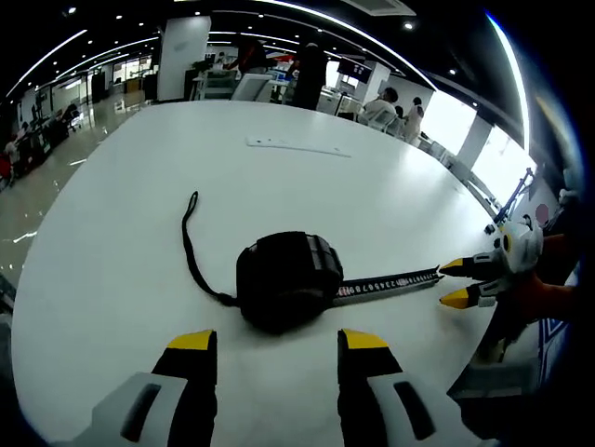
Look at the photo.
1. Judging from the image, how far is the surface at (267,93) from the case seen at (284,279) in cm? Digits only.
327.2
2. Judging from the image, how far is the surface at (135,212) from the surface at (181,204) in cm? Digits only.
7.6
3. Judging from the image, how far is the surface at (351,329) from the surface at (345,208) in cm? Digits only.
21.1
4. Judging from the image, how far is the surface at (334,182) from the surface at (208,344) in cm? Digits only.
36.5
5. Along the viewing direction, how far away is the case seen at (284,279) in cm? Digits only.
13.3
